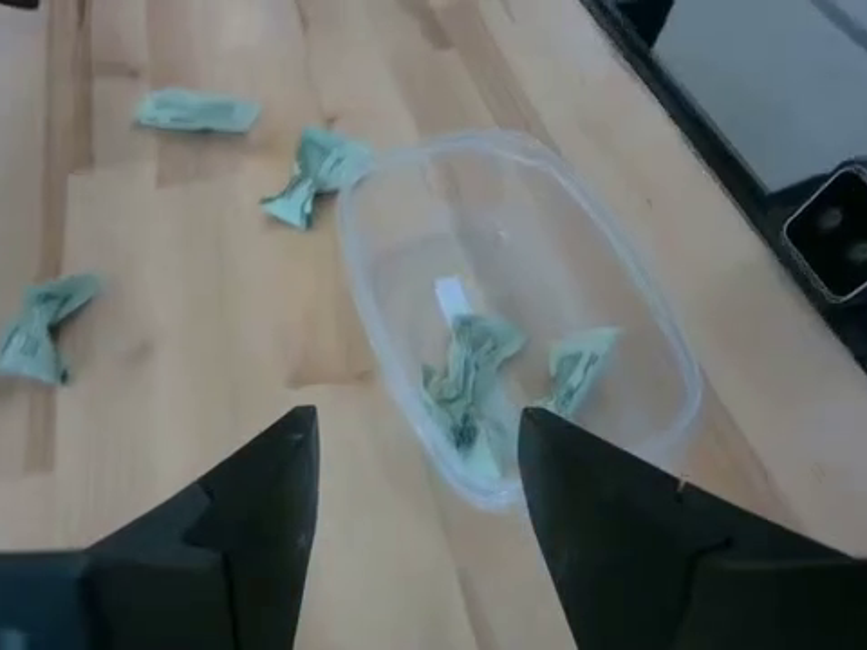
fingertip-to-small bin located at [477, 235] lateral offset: right 4.0 cm
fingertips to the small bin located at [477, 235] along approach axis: 17.4 cm
